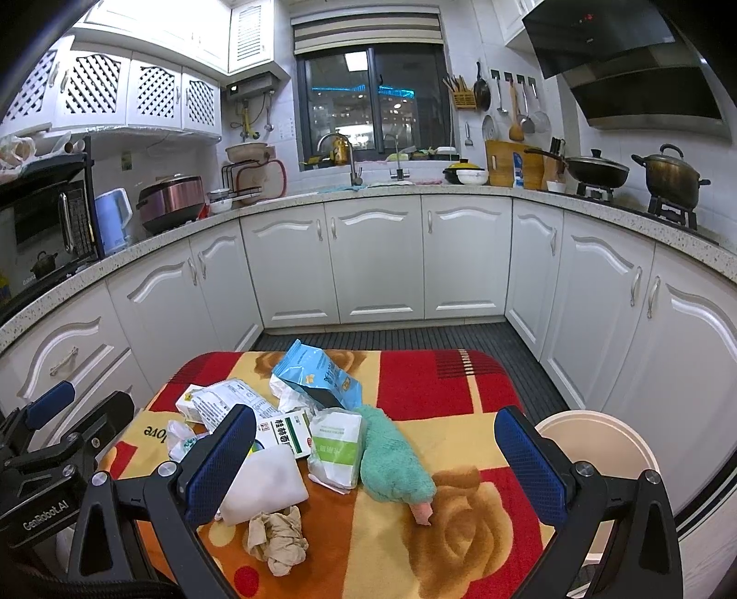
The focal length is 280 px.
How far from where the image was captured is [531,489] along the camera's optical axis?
72 millimetres

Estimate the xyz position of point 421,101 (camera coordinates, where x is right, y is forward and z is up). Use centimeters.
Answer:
(34.8, 149.3, 157.1)

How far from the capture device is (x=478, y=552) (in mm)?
176

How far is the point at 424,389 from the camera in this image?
15.00 inches

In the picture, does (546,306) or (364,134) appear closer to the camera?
(546,306)

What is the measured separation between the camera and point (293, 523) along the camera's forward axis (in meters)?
0.198

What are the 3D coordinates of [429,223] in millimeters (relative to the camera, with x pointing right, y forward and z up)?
(277, 1279, 499)

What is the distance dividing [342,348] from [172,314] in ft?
2.814

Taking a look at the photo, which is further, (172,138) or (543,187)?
(543,187)

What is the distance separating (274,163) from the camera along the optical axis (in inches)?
63.58

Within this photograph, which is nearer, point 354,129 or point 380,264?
point 380,264

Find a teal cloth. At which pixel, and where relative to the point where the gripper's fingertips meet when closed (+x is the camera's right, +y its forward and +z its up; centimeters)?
(392, 456), offset (1.8, 11.3, -8.2)

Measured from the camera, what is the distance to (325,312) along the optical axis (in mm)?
1541

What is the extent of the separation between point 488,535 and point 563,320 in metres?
0.960

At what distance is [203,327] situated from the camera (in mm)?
992

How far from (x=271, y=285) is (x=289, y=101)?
128.6 cm

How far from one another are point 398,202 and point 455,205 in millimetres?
278

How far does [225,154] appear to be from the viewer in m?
1.427

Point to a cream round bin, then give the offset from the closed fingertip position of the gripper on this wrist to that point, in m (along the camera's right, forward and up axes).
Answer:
(594, 443), offset (0.392, 0.223, -0.167)

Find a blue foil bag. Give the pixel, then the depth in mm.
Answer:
(318, 376), 312 mm
